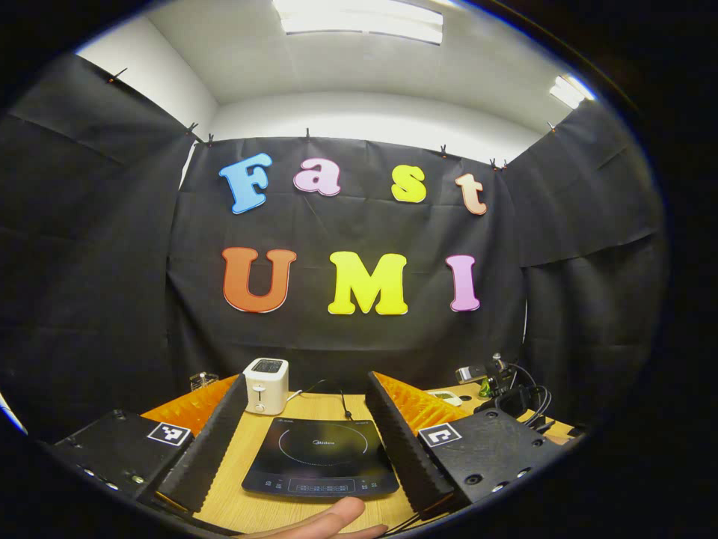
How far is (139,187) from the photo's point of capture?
0.640 m

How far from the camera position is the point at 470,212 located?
1144 mm

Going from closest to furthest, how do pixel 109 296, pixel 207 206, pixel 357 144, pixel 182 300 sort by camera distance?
pixel 109 296
pixel 182 300
pixel 207 206
pixel 357 144

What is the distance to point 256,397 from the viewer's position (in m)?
0.525

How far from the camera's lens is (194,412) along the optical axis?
0.076m

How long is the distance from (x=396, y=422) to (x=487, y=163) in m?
1.767

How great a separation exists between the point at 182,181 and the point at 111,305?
81.8 centimetres

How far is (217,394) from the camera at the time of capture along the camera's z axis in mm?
101

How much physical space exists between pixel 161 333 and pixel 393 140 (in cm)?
178.2

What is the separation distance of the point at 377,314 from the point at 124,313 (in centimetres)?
102.9

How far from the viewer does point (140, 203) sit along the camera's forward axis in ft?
2.160

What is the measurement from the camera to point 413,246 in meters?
1.075

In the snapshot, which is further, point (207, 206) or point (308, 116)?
point (308, 116)

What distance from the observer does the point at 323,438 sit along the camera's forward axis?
1.410 feet

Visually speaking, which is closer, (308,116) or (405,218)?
(405,218)

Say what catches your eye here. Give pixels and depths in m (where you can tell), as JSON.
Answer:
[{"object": "flat black glass induction cooktop", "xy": [321, 457]}, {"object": "small white boxy toaster", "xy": [265, 385], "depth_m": 0.541}]

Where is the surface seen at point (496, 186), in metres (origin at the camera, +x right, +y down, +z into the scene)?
(0.872, -0.560, 1.212)

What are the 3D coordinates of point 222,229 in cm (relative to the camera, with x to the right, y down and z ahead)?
(-61.2, -21.4, 94.6)
